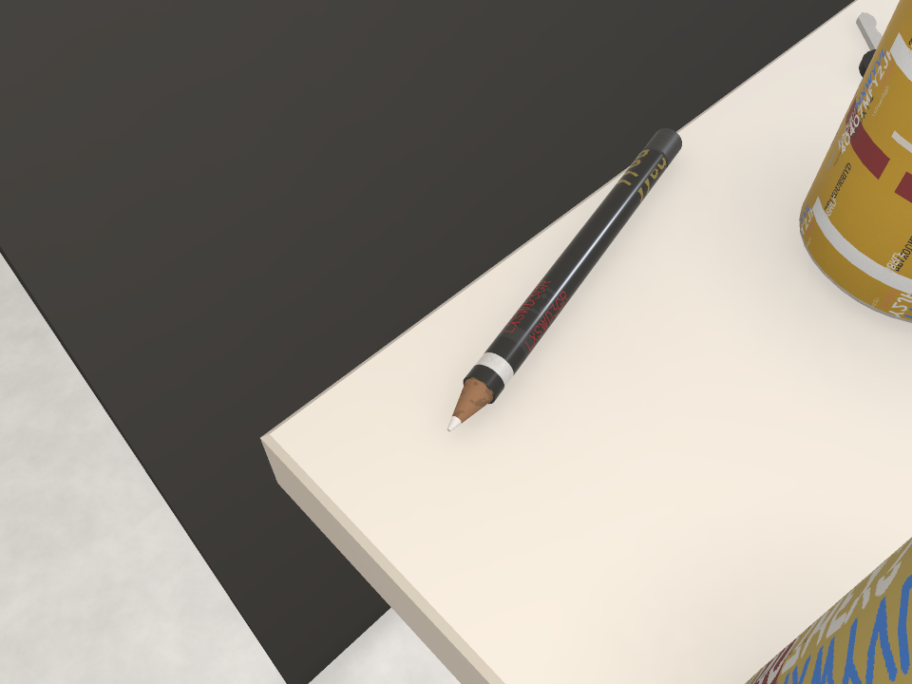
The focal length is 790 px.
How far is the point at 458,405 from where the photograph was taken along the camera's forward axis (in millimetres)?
201

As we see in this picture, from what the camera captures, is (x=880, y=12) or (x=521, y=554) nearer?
(x=521, y=554)

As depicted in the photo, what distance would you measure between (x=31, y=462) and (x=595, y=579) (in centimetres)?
126.7

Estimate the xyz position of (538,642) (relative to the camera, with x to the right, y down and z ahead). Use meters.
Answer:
(0.018, 0.065, 0.173)

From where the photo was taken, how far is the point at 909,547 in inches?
3.92

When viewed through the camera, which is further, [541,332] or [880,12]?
[880,12]

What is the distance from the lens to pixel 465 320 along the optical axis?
226mm

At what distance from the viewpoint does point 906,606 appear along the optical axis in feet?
0.294

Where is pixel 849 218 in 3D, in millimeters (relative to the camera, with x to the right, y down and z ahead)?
(107, -34, 215)

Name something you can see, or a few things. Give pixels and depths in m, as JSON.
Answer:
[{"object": "pen", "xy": [563, 278], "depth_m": 0.223}]

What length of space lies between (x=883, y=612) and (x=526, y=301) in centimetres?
13.5

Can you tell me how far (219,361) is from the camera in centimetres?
52.0

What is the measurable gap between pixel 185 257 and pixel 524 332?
29.2 cm

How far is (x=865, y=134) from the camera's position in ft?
0.666

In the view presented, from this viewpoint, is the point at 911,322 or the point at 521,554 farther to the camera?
the point at 911,322

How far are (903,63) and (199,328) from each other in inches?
15.88

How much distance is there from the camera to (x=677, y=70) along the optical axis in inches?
29.37

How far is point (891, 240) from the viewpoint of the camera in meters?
0.207
